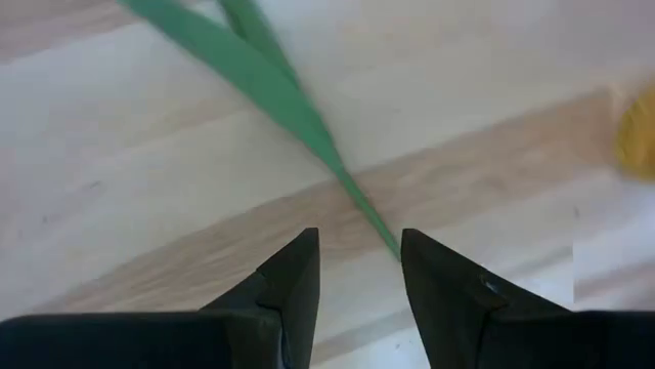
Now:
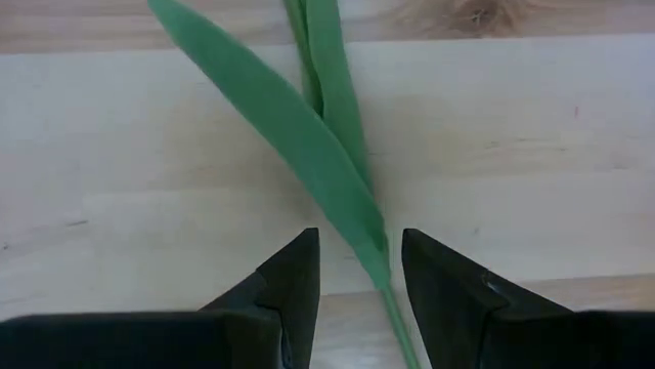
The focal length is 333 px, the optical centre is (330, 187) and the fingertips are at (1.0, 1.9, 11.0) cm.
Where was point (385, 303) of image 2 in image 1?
[346, 190]
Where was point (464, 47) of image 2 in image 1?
out of view
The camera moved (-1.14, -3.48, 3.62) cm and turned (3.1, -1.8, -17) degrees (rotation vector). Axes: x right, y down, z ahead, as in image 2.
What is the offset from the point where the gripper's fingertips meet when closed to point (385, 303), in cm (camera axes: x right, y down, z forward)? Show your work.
In image 1: (346, 190)
Lens distortion: small
With the camera's turn undone = (346, 190) rotated by (-3.1, 1.8, 17) degrees = (352, 214)
Shift in y = 214 - 303 = -89 px
Pixels from centre = 214 - 187 = 27 px
Depth = (focal length × move down - pixels from centre × move ahead) / shift = (333 × (-3.48) - 27 × 3.62) / (-89) = (-1158.84 - 97.74) / (-89) = -1256.58 / (-89) = 14.1 cm
Right of the camera = (x - centre x) × depth / focal length = (385 - 330) × 14.1 / 333 = 2.3 cm
Down from the camera = (y - centre y) × depth / focal length = (303 - 187) × 14.1 / 333 = 4.9 cm
From the fingertips = (right, down, depth) - fingertips = (2.3, 4.9, 14.1) - (1.0, 1.9, 11.0) = (1.3, 3.0, 3.1) cm
Is that point where the fingertips would close? no
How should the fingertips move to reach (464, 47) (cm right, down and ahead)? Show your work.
In image 1: out of view, so can't triangulate
Depth ≈ 10.3 cm
Right of the camera = (x - centre x) × depth / focal length = (464 - 330) × 10.3 / 333 = 4.1 cm
Down from the camera = (y - centre y) × depth / focal length = (47 - 187) × 10.3 / 333 = -4.3 cm
From the fingertips = (right, down, depth) - fingertips = (4.1, -4.3, 10.3) - (1.0, 1.9, 11.0) = (3.1, -6.2, -0.7) cm
Is that point where the fingertips would close? no
